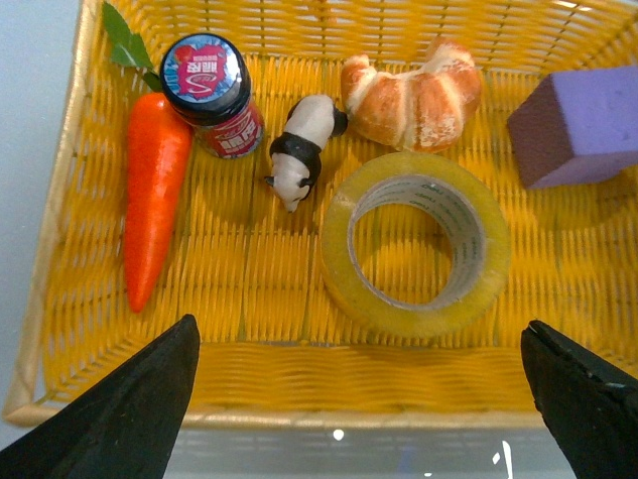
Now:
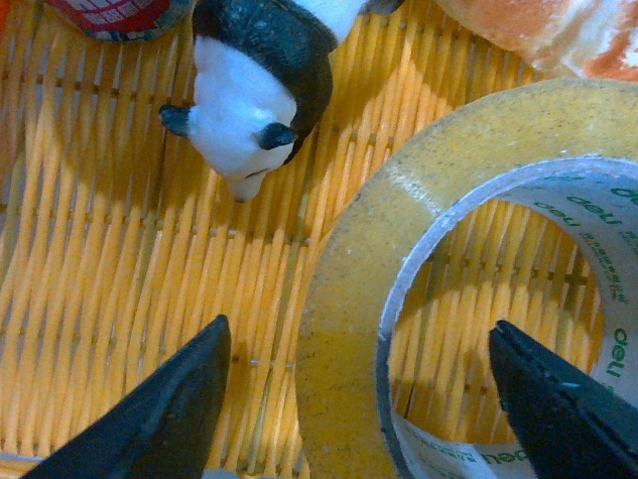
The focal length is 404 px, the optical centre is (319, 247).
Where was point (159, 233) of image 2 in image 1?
[252, 236]
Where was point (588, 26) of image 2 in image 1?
[406, 135]
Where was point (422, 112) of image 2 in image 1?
hidden
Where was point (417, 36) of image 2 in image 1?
[353, 143]
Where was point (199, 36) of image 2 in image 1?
[274, 153]
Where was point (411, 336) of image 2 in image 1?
[369, 266]
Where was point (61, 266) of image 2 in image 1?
[210, 254]
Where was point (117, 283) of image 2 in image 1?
[235, 259]
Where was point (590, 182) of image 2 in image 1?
[413, 184]
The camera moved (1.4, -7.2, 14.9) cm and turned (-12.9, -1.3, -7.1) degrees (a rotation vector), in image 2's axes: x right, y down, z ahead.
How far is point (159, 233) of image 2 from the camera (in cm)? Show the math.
In image 1: (252, 236)
Lens distortion: small
Corrected for the turn = (252, 236) rotated by (12.9, 1.3, 7.1) degrees = (267, 135)
Shift in x = 267 - 159 = 108 px
Pixels from centre = 267 - 319 = -52 px
Depth = (focal length × move right - pixels from centre × move ahead) / shift = (404 × 1.4 - (-52) × 14.9) / 108 = (565.6 - (-774.8)) / 108 = 1340.4 / 108 = 12.4 cm
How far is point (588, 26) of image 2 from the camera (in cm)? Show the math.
In image 1: (406, 135)
Lens distortion: small
Corrected for the turn = (406, 135) rotated by (12.9, 1.3, 7.1) degrees = (445, 42)
Shift in x = 445 - 588 = -143 px
Pixels from centre = 445 - 319 = 126 px
Depth = (focal length × move right - pixels from centre × move ahead) / shift = (404 × 1.4 - 126 × 14.9) / (-143) = (565.6 - 1877.4) / (-143) = -1311.8 / (-143) = 9.2 cm
